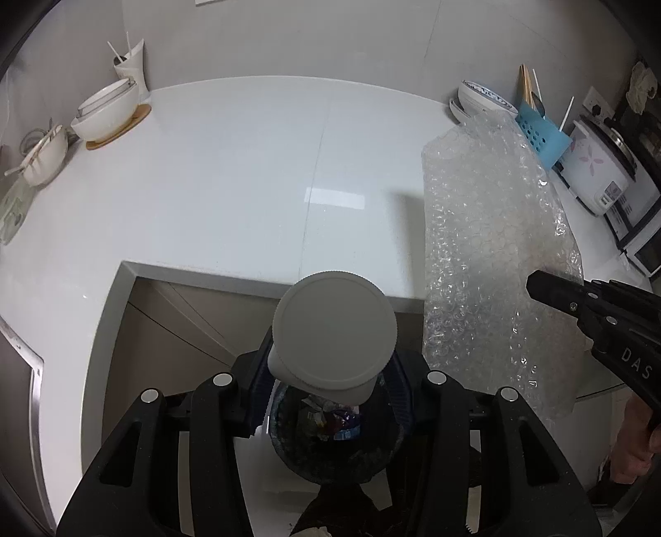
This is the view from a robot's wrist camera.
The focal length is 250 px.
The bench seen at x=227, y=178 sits 28.1 cm from the camera.
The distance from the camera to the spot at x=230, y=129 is 33.8 cm.
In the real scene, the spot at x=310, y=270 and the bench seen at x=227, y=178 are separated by 16.4 cm, point to point.
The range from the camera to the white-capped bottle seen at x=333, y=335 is 6.8 cm.
